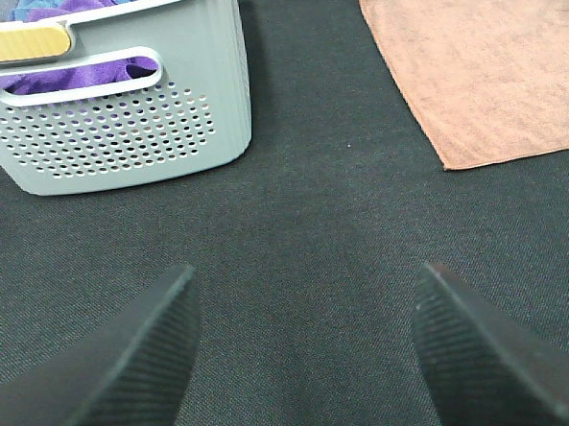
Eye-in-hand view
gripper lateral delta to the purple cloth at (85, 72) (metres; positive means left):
0.166
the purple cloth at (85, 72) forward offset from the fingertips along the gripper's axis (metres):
0.275
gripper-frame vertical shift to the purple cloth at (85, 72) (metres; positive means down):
-0.015
